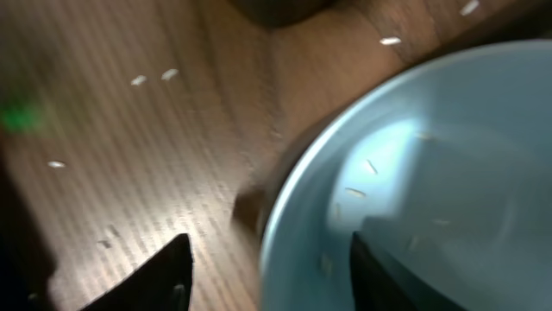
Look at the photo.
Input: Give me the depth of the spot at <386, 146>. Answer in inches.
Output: 4.2in
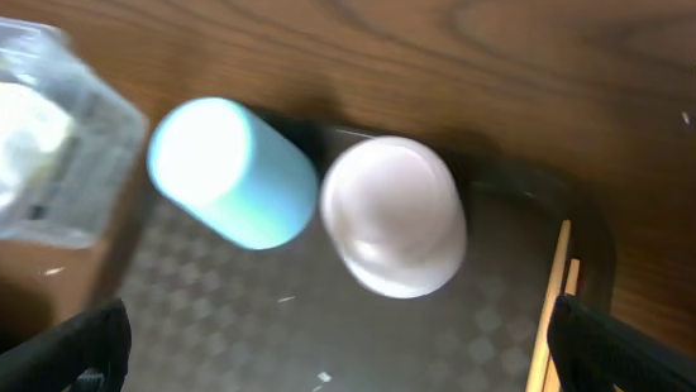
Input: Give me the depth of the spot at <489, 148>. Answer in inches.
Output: 10.1in
